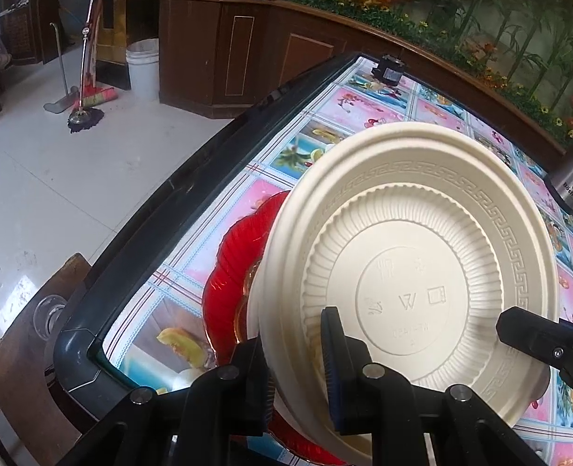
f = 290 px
> Compute the depth of pixel (389, 264) in camera coordinates.
1: 147 mm
2: 496 mm
3: 270 mm
1: 147 mm
> What depth does the camera see pixel (234, 245) at?
1: 166 mm
2: 81 mm
1: 166 mm
> Is distance camera to pixel (434, 410) smaller than 30 mm?
1: Yes
2: No
2: No
> depth from camera for pixel (251, 40)
1: 1164 mm
2: 2554 mm
3: 531 mm
1: 1164 mm
> Of pixel (502, 131) and pixel (122, 364), which lies nearer to the camera?
1: pixel (122, 364)
2: pixel (502, 131)
1: pixel (122, 364)
> What depth does the camera see pixel (212, 44) at?
1: 336 mm
2: 2030 mm
3: 611 mm
4: 1114 mm
4: 1114 mm
